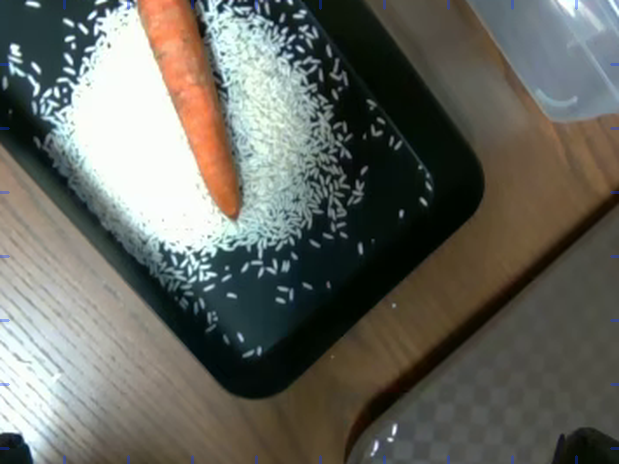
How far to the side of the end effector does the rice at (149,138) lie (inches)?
Left 3.0 in
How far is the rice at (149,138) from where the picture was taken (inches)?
11.9 in
